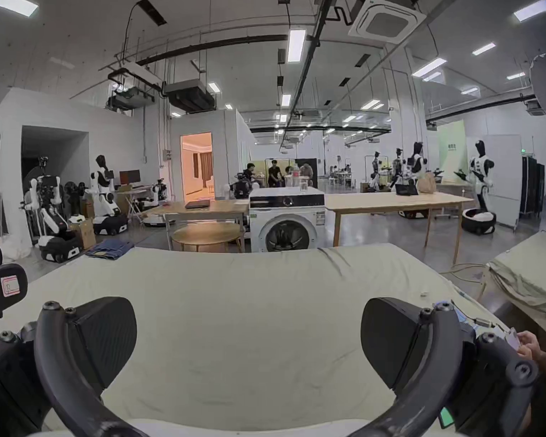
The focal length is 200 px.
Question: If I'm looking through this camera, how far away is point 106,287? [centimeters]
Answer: 65.4 cm

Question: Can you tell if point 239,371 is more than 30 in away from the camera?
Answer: no

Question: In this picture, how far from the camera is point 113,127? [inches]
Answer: 156.3 in

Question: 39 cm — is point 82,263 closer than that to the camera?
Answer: no

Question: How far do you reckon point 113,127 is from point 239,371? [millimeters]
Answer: 6208 mm

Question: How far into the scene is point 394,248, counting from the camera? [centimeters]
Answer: 108.6 cm

